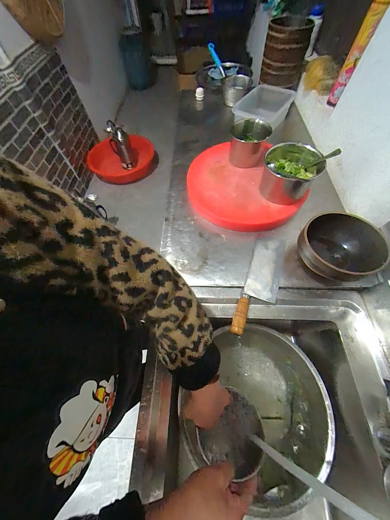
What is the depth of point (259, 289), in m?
0.476
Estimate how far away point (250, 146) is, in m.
0.577
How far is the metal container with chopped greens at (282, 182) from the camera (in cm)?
54.7
